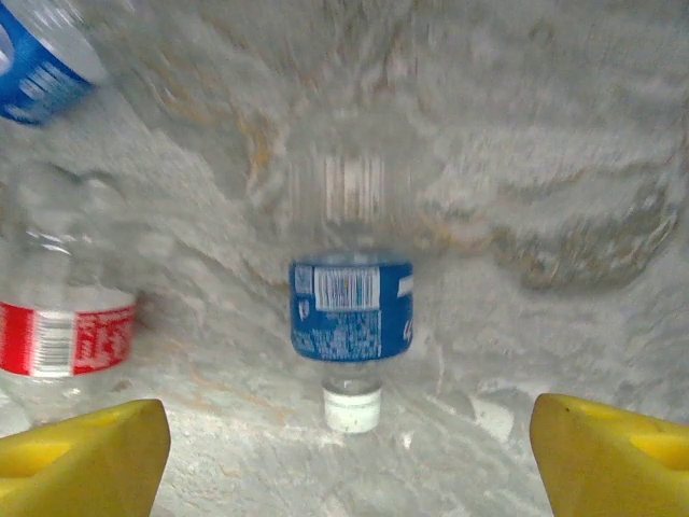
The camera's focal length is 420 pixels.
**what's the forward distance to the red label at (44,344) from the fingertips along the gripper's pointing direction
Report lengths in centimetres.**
8.7

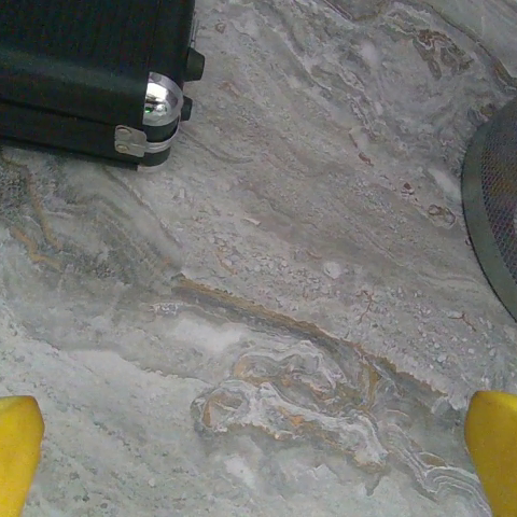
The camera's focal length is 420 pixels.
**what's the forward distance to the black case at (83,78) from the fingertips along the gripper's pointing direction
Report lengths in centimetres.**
10.8

